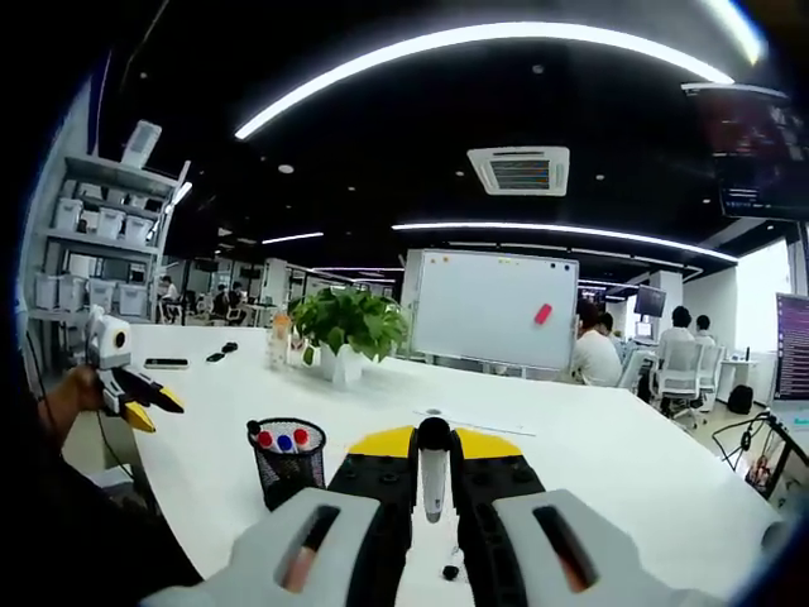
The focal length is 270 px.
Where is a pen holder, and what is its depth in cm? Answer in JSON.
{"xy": [287, 473], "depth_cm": 20.3}
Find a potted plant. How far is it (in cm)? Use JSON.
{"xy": [352, 323], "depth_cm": 73.8}
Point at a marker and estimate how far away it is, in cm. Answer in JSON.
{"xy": [434, 430], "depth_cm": 11.1}
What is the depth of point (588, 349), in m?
1.588
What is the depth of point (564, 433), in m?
0.510
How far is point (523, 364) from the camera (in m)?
1.341
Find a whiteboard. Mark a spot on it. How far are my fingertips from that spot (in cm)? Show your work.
Where the fingertips would meet: at (446, 418), depth ~ 12.8 cm
Whiteboard: at (478, 304), depth ~ 143.9 cm
Ahead = object depth - fingertip depth = 143.9 - 12.8 = 131.1 cm
Right of the fingertips ~ 28.5 cm
Down from the fingertips ~ -8.3 cm
Straight-line distance = sqrt(ahead**2 + right**2 + down**2) = sqrt(131.1**2 + 28.5**2 + (-8.3)**2) = 134.4 cm
